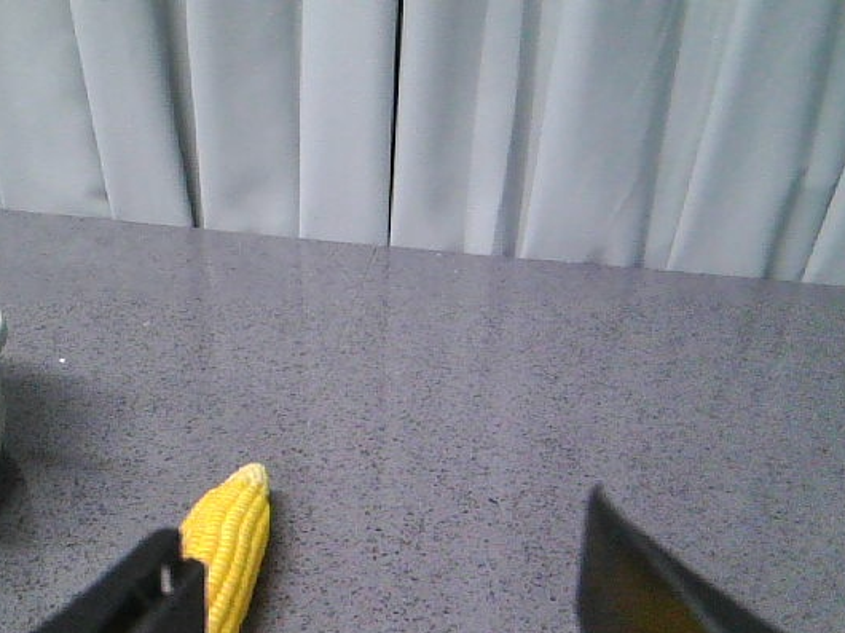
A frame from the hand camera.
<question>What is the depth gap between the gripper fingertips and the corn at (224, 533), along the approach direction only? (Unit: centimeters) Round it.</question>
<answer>Looks like 22cm.</answer>
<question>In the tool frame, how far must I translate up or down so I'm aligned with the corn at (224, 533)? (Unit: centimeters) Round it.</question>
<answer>Go 13cm down.</answer>
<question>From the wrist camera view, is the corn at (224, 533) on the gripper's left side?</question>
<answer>yes</answer>
